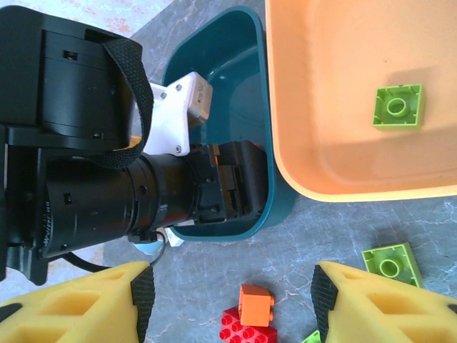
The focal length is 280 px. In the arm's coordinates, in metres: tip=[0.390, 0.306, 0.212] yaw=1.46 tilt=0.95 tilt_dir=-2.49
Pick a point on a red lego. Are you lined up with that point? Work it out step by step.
Red lego: pixel (233, 332)
Spot straight below the gripper: (391, 240)
Offset right in the picture ≈ -0.160 m
Offset up in the picture ≈ -0.106 m
Picture right, in the arm's axes = (cos(yaw), sin(yaw)) = (cos(1.46), sin(1.46)) = (0.111, 0.994)
Picture up, in the arm's axes = (-sin(yaw), cos(yaw)) = (-0.994, 0.111)
Move = offset right · picture right + offset up · picture up = -0.160 · (0.111, 0.994) + (-0.106) · (-0.994, 0.111) = (0.088, -0.171) m
New position = tip + move = (0.390, 0.306) + (0.088, -0.171) = (0.478, 0.135) m
Length of the move = √(0.088² + (-0.171)²) = 0.192 m
Lined up (within 0.02 m)? 0.192 ≥ 0.02, so no
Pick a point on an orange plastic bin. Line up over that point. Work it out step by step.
Orange plastic bin: pixel (335, 51)
Spot straight below the gripper: (391, 240)
Offset right in the picture ≈ -0.032 m
Offset up in the picture ≈ 0.181 m
Picture right, in the arm's axes = (cos(yaw), sin(yaw)) = (cos(1.46), sin(1.46)) = (0.111, 0.994)
Picture up, in the arm's axes = (-sin(yaw), cos(yaw)) = (-0.994, 0.111)
Move = offset right · picture right + offset up · picture up = -0.032 · (0.111, 0.994) + 0.181 · (-0.994, 0.111) = (-0.183, -0.012) m
New position = tip + move = (0.390, 0.306) + (-0.183, -0.012) = (0.207, 0.294) m
Length of the move = √((-0.183)² + (-0.012)²) = 0.183 m
Lined up before the move (within 0.02 m)? 0.183 ≥ 0.02, so no
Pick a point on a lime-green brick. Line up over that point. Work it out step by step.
Lime-green brick: pixel (398, 103)
Spot straight below the gripper: (391, 240)
Offset right in the picture ≈ 0.019 m
Offset up in the picture ≈ 0.109 m
Picture right, in the arm's axes = (cos(yaw), sin(yaw)) = (cos(1.46), sin(1.46)) = (0.111, 0.994)
Picture up, in the arm's axes = (-sin(yaw), cos(yaw)) = (-0.994, 0.111)
Move = offset right · picture right + offset up · picture up = 0.019 · (0.111, 0.994) + 0.109 · (-0.994, 0.111) = (-0.106, 0.031) m
New position = tip + move = (0.390, 0.306) + (-0.106, 0.031) = (0.284, 0.337) m
Length of the move = √((-0.106)² + 0.031²) = 0.110 m
Lined up before the move (within 0.02 m)? 0.110 ≥ 0.02, so no
